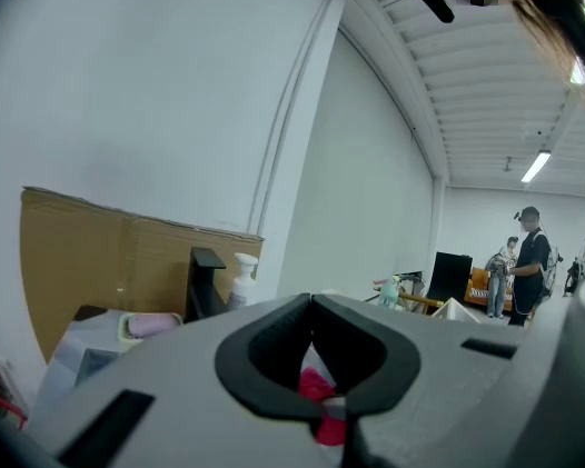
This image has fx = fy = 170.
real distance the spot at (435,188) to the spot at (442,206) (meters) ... 0.45
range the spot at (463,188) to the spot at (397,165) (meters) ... 3.71
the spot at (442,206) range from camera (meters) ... 2.84
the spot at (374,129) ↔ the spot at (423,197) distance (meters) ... 2.05
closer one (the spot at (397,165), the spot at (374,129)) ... spot at (374,129)
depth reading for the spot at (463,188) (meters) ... 3.00
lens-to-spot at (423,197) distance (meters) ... 2.36
